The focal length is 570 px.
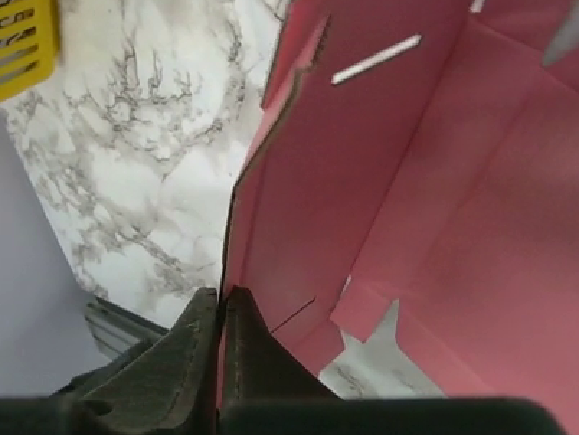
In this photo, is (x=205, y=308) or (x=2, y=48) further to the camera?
(x=2, y=48)

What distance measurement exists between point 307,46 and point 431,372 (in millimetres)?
164

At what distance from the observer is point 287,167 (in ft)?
0.480

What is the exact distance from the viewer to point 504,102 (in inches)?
6.53

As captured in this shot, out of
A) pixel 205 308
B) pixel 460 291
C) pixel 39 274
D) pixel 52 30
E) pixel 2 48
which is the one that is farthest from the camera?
pixel 39 274

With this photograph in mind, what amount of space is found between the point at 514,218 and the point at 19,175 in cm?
64.4

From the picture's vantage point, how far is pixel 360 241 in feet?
0.730

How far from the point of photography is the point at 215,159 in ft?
1.009

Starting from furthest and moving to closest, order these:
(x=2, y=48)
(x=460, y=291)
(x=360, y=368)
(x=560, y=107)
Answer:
(x=2, y=48)
(x=360, y=368)
(x=460, y=291)
(x=560, y=107)

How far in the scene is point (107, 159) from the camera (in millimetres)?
432

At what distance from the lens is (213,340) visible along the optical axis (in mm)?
108

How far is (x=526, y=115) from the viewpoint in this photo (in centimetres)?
16.3

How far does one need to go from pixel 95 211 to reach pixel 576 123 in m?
0.438

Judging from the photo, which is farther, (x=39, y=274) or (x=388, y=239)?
(x=39, y=274)

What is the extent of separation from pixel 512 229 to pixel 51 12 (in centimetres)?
33.4

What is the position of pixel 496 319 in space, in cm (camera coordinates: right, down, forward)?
(7.2, 3.5, 20.1)

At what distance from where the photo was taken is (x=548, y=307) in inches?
7.23

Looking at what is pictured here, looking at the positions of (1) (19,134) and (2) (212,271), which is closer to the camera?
(2) (212,271)

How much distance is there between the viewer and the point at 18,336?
2.251 ft

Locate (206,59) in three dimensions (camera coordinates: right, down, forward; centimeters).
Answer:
(-4.1, -7.7, 27.4)

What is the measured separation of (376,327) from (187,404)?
196 mm

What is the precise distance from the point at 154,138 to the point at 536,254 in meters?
0.245

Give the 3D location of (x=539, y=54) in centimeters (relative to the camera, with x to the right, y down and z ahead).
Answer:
(6.6, -4.3, 15.4)
